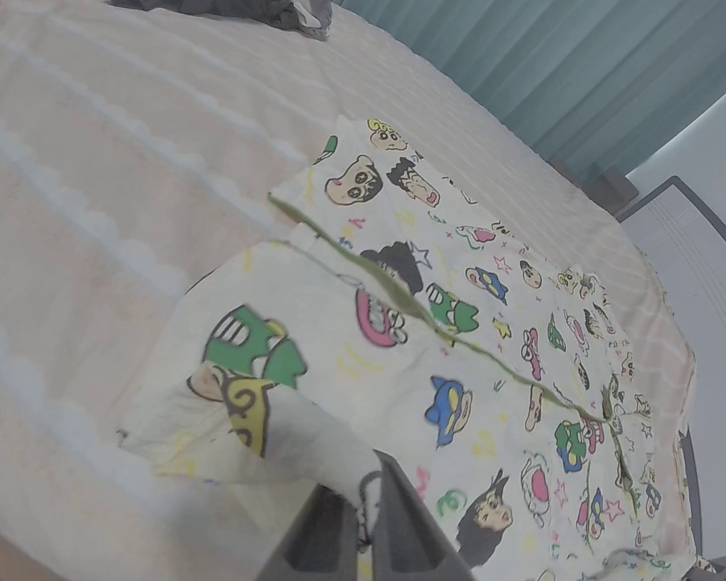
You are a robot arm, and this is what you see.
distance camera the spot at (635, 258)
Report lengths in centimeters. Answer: 65.4
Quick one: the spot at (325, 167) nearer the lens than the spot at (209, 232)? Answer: no
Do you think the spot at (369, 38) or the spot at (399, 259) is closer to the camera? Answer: spot at (399, 259)
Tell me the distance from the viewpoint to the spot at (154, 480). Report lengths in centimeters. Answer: 8.9
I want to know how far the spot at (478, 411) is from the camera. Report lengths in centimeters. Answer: 17.5
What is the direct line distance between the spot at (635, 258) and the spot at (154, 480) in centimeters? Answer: 103.4
